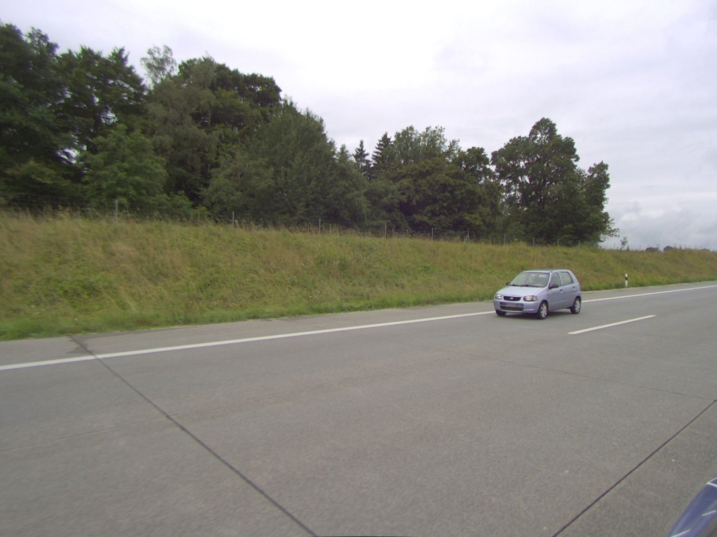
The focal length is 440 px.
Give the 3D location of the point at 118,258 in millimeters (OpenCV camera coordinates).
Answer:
(-8567, -349, 15966)

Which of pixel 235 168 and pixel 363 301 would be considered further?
pixel 235 168

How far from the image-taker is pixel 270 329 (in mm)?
10476

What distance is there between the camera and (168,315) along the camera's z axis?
1434cm

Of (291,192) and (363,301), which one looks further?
(291,192)

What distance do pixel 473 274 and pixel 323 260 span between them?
35.3ft

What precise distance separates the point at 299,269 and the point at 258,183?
12519mm

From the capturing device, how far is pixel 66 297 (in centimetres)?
1363

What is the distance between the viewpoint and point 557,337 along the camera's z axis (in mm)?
9303

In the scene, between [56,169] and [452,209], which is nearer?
[56,169]

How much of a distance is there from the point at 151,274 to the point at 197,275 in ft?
5.18

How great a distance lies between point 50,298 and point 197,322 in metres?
5.04

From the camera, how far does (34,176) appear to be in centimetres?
3007

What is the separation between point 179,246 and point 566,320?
14508mm

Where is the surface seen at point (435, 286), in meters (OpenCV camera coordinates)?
(4.16, 0.93, 23.94)

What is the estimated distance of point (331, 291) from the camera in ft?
62.5

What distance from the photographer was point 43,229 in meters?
15.8

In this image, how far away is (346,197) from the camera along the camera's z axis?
111ft

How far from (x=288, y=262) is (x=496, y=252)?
18748 mm

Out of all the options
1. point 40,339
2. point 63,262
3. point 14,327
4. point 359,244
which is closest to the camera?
point 40,339

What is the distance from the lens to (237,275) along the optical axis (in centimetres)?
1778

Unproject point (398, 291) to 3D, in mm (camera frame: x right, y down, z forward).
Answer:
(1943, 1072, 21303)

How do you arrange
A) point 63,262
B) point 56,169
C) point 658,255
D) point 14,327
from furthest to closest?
point 658,255, point 56,169, point 63,262, point 14,327
